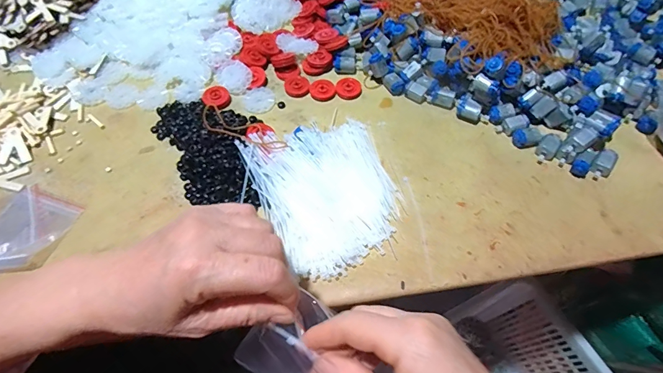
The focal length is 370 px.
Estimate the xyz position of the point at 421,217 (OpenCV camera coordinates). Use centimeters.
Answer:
(9.3, 3.2, 37.9)

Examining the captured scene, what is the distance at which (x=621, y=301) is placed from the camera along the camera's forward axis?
0.625m

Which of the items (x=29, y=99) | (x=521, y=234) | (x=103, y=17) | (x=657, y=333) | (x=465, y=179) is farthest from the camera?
(x=657, y=333)

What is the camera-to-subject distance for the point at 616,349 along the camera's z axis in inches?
25.60

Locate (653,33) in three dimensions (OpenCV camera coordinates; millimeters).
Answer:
(417, -197, 475)

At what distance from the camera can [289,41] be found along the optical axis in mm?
504

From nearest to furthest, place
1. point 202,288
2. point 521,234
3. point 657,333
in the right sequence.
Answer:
point 202,288 < point 521,234 < point 657,333

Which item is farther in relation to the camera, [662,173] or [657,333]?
[657,333]

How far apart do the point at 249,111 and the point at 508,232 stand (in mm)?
322

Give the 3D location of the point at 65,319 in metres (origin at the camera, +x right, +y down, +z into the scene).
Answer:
(-0.157, 0.079, 0.217)

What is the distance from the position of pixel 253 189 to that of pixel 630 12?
0.557 meters

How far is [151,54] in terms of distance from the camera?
483 millimetres

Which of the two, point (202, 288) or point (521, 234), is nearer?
point (202, 288)

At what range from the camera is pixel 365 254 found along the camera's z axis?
355 mm

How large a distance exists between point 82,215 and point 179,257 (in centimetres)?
24.8

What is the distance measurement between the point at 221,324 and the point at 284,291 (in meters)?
0.046

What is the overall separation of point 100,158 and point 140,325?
282 millimetres

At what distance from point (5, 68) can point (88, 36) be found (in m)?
0.116

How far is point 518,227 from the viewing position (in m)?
0.368

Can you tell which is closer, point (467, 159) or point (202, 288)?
point (202, 288)

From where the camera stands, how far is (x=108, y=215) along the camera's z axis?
384 mm

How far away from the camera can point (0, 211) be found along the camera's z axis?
0.390 meters

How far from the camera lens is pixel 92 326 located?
0.716ft
